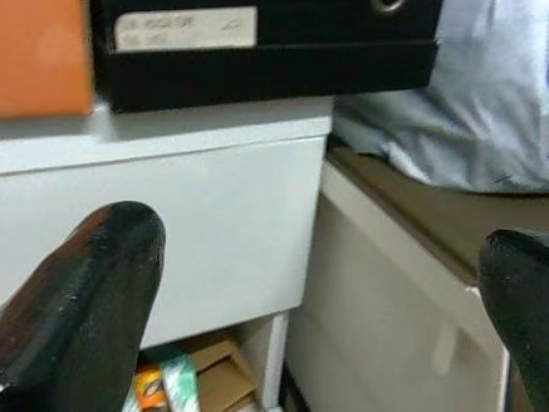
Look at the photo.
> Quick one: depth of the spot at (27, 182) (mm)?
283 millimeters
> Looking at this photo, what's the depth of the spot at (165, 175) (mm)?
318 millimeters
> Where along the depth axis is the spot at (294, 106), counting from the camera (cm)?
33 centimeters
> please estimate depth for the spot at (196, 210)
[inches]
14 inches
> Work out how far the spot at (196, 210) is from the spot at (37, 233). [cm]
10 centimeters
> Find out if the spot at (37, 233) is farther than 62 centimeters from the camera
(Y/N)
N
